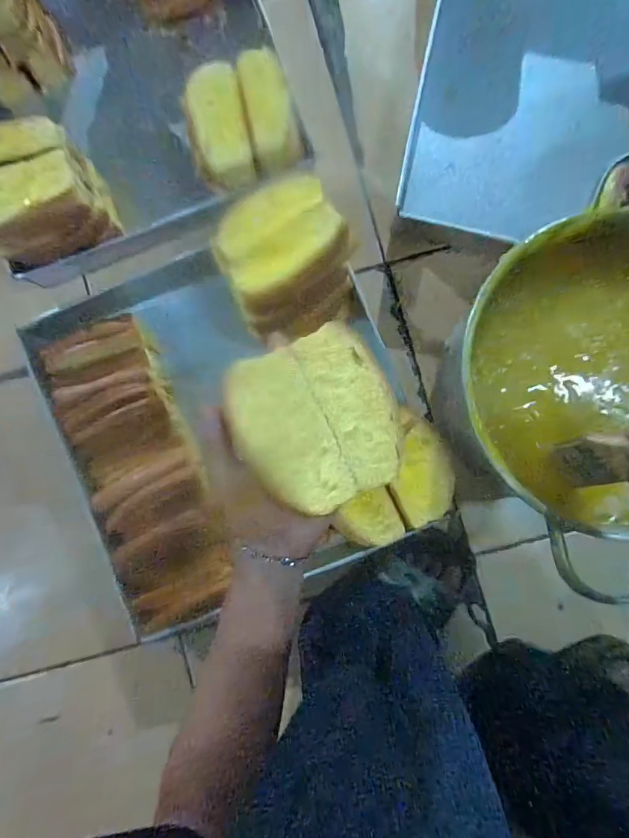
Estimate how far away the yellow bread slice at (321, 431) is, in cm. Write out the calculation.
Endpoints: (265, 353), (338, 510)
Real size ≈ 12.8 cm
Size in the image = sqrt((338 - 265)^2 + (510 - 353)^2) = 173 px
Focal length ≈ 440 px
Distance from the camera = focal length * real size / size in the image = 440 * 12.8 / 173 = 32.6 cm
